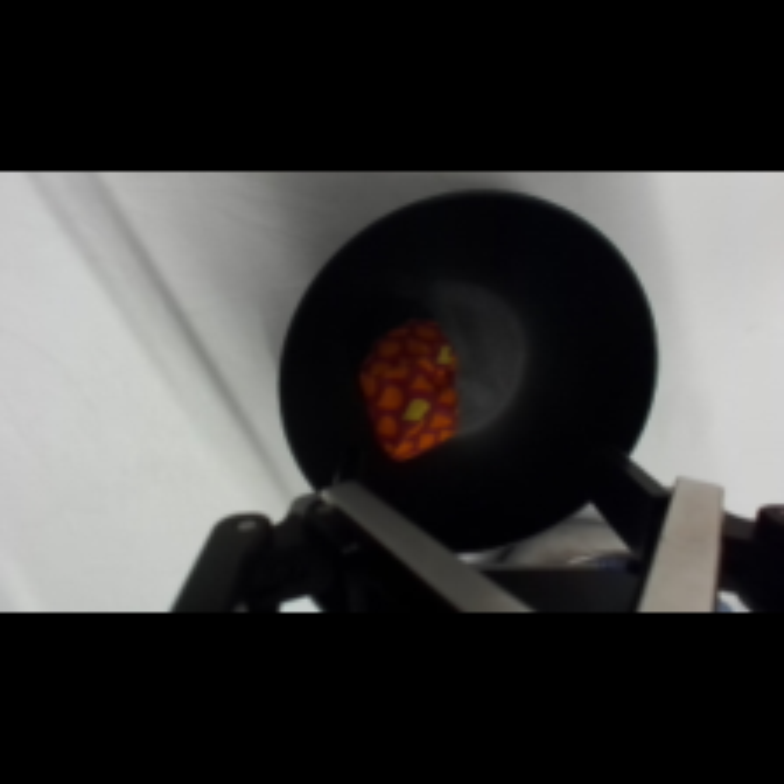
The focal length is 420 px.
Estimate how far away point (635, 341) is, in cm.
19.8
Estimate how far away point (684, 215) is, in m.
0.24
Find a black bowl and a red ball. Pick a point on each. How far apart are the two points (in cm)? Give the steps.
Black bowl: pixel (579, 316), depth ≈ 21.8 cm
Red ball: pixel (411, 390), depth ≈ 23.1 cm
Gap across the image ≈ 9.4 cm
Depth gap = 23.1 − 21.8 = 1.3 cm
Straight-line distance = √(gap across the image² + depth gap²) = √(9.4² + 1.3²) = 9.5 cm
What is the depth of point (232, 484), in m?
0.27
